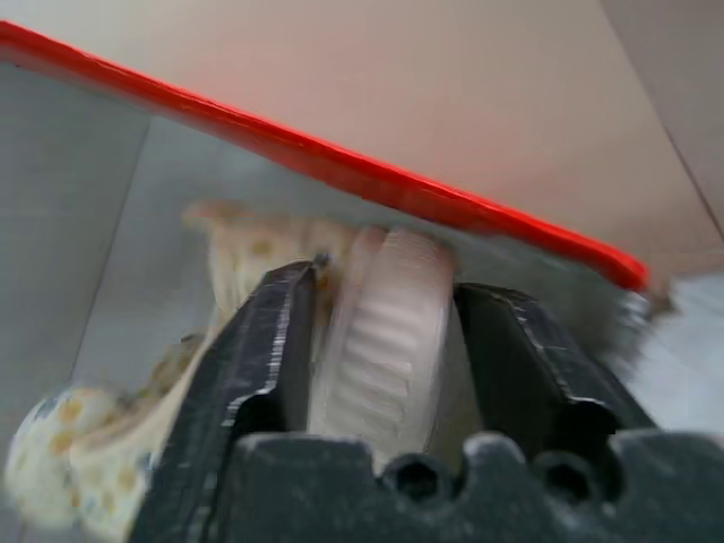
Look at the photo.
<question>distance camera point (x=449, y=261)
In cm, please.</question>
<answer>10.4 cm</answer>
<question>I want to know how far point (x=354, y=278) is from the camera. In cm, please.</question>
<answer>9.9 cm</answer>
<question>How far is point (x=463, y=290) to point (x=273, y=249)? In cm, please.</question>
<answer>4.8 cm</answer>
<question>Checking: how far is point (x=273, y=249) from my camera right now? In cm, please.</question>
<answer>11.5 cm</answer>
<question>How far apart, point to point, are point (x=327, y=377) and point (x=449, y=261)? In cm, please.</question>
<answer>3.8 cm</answer>
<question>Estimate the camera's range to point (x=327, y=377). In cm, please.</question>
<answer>9.8 cm</answer>
